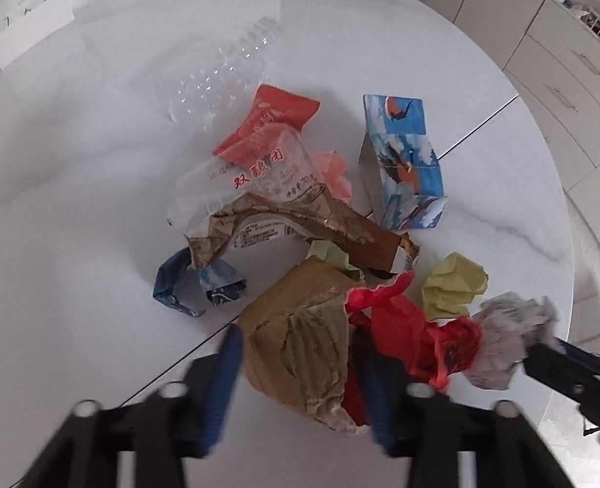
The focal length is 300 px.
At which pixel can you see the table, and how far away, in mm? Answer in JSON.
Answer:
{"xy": [57, 287], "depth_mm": 165}

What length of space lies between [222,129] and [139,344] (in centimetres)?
17.6

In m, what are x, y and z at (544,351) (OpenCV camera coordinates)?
(0.125, 0.052, 0.107)

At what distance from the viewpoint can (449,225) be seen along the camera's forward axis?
0.216 meters

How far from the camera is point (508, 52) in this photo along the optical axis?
3.727ft

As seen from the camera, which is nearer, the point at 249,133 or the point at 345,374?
the point at 345,374

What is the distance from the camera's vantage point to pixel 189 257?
0.533 feet

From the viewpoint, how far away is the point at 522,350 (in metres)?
0.112

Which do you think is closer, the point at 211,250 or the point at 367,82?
the point at 211,250

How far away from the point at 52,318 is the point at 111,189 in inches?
4.30

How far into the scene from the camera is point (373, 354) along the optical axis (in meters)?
0.089

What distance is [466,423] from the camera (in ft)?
0.202

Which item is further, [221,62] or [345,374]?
[221,62]

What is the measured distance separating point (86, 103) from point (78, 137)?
57 mm

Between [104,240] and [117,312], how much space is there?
0.056 meters

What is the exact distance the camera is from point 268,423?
151 mm

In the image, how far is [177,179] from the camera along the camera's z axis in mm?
208

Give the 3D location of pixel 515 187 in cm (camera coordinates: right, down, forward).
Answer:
(22.2, -6.2, 24.7)
